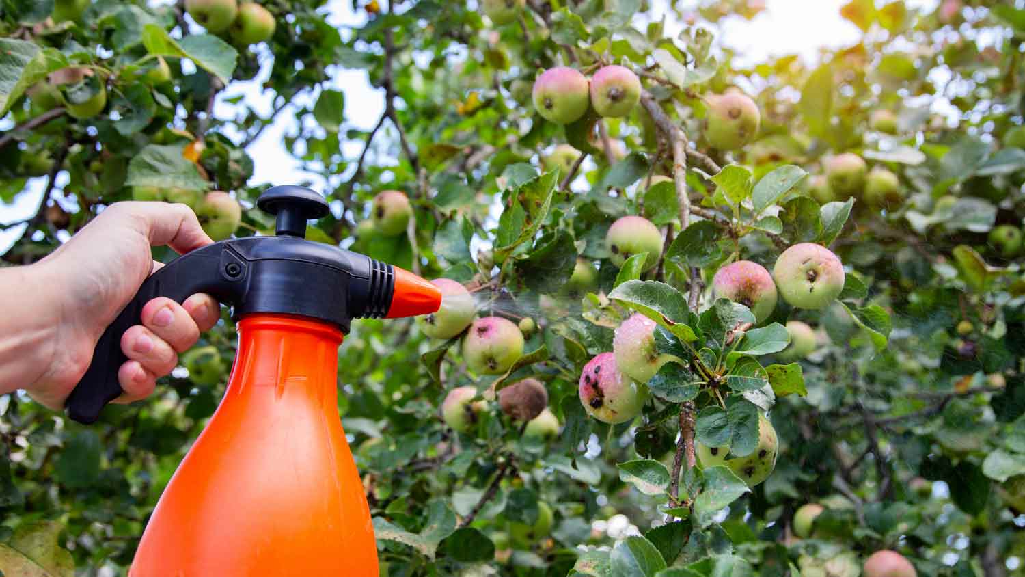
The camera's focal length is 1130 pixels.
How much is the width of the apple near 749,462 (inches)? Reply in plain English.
The physical width of the apple near 749,462 comes out to 2.1in.
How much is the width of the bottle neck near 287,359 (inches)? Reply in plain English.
The physical width of the bottle neck near 287,359 comes out to 2.1in.
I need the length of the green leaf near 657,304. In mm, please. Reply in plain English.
Tip to tip, the green leaf near 657,304 measures about 56mm.
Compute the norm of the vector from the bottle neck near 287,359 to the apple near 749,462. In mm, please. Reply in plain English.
The distance from the bottle neck near 287,359 to the apple near 749,462 is 342mm.
